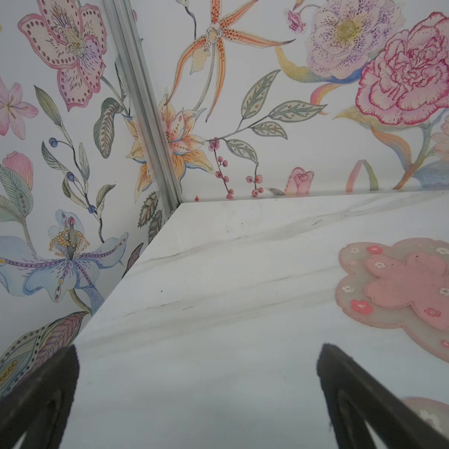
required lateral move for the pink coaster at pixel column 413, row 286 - right
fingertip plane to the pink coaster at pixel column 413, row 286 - 0.133 m
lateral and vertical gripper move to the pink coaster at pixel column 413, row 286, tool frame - right 0.213 m / down 0.081 m
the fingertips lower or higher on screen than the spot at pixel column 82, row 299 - lower
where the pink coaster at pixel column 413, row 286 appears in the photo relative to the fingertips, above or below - above
